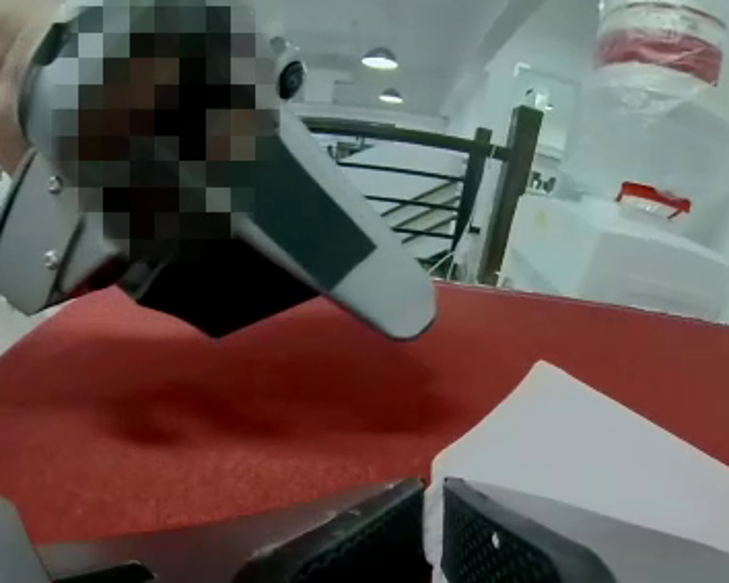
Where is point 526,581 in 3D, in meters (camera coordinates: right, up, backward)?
(0.036, -0.071, -0.050)

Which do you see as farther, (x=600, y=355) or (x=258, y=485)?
(x=600, y=355)

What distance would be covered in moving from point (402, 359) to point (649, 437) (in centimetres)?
14.4

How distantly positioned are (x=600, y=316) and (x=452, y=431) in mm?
225

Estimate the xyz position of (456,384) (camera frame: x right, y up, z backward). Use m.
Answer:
(0.049, -0.050, -0.157)

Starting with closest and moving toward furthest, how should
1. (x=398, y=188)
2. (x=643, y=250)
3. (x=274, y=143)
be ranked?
(x=274, y=143) → (x=643, y=250) → (x=398, y=188)

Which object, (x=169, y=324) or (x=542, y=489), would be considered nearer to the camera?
(x=542, y=489)

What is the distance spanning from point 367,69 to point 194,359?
204.15 inches

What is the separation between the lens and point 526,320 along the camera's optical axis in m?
0.229

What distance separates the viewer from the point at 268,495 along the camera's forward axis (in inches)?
3.93

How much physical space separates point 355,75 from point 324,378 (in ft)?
17.156

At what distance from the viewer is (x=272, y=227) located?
88mm

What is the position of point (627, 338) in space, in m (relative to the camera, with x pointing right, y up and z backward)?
(0.224, -0.036, -0.207)

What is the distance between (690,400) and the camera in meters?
0.132

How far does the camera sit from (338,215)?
0.305 feet

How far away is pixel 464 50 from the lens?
11.191 ft

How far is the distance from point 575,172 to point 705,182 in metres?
0.191

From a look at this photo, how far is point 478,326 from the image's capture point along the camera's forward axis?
216mm

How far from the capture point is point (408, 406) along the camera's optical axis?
0.143m

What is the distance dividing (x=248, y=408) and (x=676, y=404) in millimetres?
257

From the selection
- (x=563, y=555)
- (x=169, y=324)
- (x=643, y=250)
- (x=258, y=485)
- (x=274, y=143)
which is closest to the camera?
(x=563, y=555)

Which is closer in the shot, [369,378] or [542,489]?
[542,489]

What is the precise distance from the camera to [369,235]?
3.82 inches
